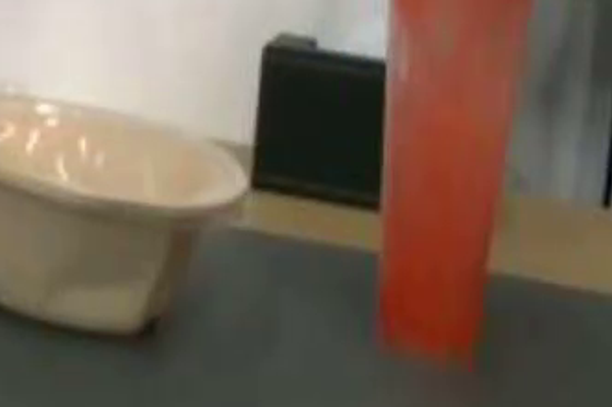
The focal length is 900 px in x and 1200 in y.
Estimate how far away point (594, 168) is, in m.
2.905
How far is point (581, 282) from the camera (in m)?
0.638
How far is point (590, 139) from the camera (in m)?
2.897
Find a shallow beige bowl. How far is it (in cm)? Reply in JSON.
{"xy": [98, 199], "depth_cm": 41.7}
